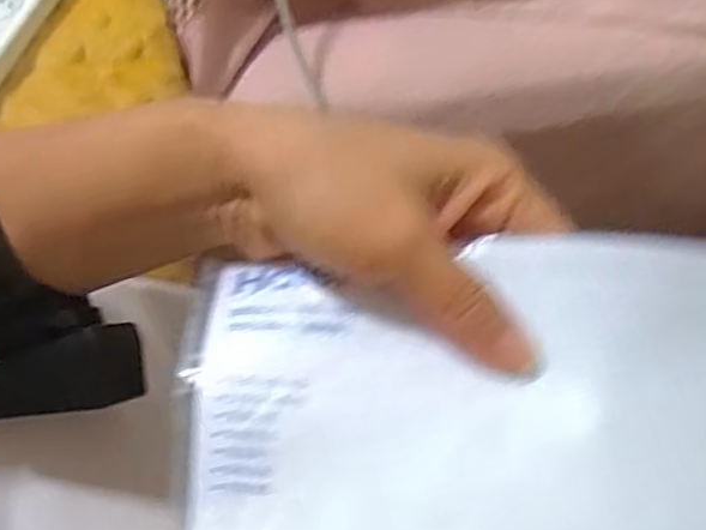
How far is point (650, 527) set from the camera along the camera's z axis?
0.779ft

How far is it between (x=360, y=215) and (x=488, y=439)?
80 mm

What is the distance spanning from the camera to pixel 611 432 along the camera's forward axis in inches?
9.47

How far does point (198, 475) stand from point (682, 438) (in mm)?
154

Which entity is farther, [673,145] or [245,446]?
[673,145]

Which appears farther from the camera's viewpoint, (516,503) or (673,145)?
(673,145)

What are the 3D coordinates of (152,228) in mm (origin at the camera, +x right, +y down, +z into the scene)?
(-68, -12, 261)

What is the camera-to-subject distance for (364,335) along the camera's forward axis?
0.812 feet

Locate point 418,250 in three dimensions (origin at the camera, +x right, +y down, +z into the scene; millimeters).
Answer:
(19, -3, 229)

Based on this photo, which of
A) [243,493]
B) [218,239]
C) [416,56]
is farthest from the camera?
[416,56]

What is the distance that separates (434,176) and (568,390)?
0.079 metres

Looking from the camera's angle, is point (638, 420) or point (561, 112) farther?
point (561, 112)

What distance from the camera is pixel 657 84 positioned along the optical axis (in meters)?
0.454

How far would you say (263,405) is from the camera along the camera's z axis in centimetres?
23.8

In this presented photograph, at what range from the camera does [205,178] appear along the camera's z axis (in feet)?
0.809

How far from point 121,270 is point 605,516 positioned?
18.4cm

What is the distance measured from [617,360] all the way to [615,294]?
2.1 cm

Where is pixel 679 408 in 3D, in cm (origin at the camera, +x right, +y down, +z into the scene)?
(10.2, 4.6, 24.4)

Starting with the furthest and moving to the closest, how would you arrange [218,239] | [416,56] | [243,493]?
1. [416,56]
2. [218,239]
3. [243,493]

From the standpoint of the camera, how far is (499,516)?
23.3 centimetres

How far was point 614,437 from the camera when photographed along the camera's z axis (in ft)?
0.788

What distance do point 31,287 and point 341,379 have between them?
0.365ft

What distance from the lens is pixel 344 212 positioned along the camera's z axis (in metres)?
0.231
